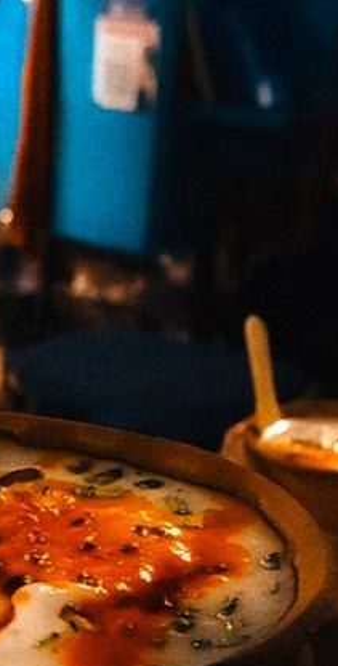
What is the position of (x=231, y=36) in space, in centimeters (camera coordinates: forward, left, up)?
(448, -24, 113)

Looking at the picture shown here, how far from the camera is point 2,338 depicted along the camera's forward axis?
1.83m

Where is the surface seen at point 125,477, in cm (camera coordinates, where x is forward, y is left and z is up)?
(77, 3, -10)

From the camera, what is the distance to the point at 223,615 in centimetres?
62

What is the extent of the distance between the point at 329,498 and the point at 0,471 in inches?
11.1

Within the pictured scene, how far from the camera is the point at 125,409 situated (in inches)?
56.4

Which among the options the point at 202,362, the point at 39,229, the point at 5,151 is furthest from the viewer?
the point at 39,229

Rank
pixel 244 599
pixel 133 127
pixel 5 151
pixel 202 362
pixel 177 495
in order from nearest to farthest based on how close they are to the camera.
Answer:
pixel 244 599, pixel 177 495, pixel 202 362, pixel 5 151, pixel 133 127

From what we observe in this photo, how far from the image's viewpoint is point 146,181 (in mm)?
4431

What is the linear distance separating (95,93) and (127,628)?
3.71m

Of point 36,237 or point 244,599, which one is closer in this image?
point 244,599

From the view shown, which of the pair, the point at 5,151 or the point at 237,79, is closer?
the point at 5,151

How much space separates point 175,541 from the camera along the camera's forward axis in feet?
2.32

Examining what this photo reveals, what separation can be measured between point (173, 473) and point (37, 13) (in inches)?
124

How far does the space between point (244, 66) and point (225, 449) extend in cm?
363

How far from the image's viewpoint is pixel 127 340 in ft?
7.57

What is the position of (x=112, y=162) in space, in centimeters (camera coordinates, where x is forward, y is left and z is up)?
(428, 20, 62)

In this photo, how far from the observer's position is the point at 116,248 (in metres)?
4.36

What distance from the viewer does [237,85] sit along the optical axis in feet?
14.8

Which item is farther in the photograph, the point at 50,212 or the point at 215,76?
the point at 215,76

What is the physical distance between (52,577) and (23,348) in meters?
1.03

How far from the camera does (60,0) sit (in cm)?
394

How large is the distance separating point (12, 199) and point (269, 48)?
192 centimetres
